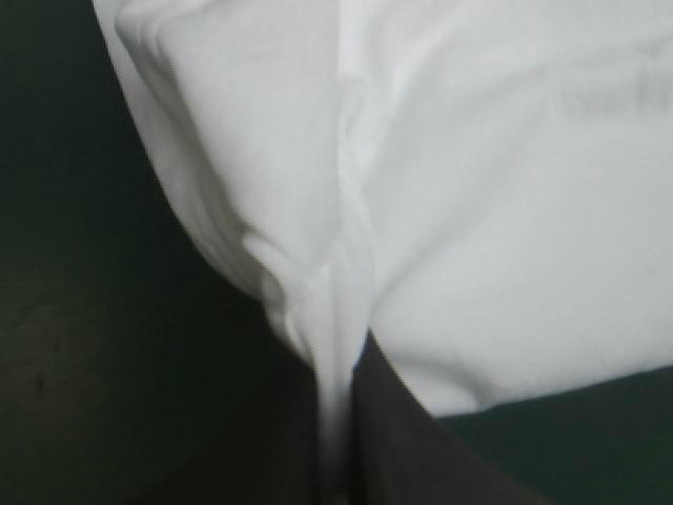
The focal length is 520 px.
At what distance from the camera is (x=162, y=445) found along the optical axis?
0.668ft

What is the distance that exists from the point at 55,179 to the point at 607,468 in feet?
0.823

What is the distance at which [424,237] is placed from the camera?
0.198 meters

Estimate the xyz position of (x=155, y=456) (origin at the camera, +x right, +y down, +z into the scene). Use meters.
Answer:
(-0.069, 0.089, 0.203)

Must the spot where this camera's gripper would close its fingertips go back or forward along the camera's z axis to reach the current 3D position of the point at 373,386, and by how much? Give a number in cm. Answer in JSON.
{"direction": "back", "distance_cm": 3.1}

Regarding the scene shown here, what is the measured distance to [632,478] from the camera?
0.719 ft

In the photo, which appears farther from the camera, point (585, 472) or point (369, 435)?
point (585, 472)

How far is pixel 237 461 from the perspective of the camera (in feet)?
0.221

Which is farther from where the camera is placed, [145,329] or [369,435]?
[145,329]

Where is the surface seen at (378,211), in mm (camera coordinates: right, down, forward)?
(17, -6, 195)

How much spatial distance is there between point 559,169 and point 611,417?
0.106 meters

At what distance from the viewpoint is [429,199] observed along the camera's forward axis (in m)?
0.199

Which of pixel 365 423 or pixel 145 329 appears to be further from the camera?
pixel 145 329

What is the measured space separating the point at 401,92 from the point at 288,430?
0.153 meters

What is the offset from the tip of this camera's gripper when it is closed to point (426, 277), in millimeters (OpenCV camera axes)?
(34, -12, 77)

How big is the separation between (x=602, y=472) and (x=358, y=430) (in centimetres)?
19.0

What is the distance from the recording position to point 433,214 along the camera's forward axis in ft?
0.652

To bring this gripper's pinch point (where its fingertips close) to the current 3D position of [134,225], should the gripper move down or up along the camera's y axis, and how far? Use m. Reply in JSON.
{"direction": "up", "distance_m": 0.032}

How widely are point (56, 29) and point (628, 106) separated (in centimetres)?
22.9

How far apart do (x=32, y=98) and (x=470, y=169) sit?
6.69 inches

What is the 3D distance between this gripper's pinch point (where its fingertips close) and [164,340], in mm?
108

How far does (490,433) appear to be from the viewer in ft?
0.705

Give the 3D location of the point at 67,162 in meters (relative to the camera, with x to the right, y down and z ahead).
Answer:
(-0.101, -0.025, 0.201)

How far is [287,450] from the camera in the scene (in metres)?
0.070

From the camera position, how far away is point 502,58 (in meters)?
0.211
